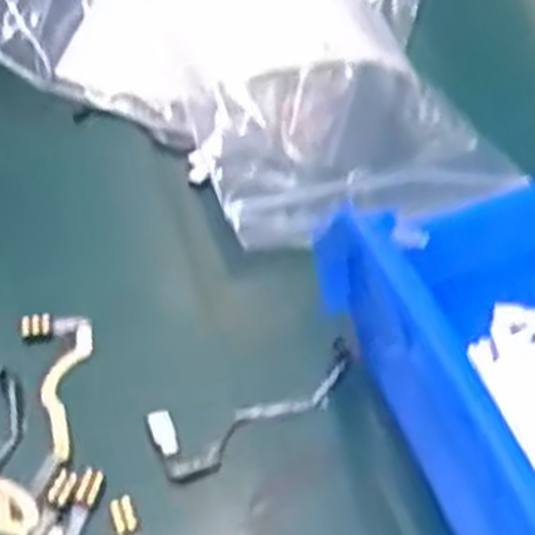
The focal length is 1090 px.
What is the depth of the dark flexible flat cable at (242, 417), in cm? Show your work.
Endpoints: (151, 442), (351, 363)
True size ≈ 5.2 cm
Apparent size = sqrt((351 - 151)^2 + (442 - 363)^2) = 215 px
Distance = focal length * true size / apparent size = 1090 * 5.2 / 215 = 26.4 cm
